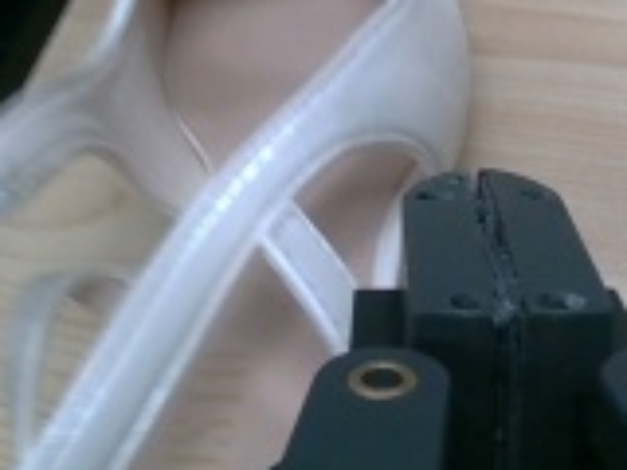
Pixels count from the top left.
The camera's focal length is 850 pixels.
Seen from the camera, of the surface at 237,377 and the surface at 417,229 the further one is the surface at 237,377.
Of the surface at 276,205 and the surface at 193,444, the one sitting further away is the surface at 193,444.
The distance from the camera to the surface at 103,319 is 20.6 cm.
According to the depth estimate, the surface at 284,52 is 20.1 cm from the camera.
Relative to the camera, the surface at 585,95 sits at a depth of 19.5 cm.
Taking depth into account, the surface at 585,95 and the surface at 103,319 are 12.5 cm apart.
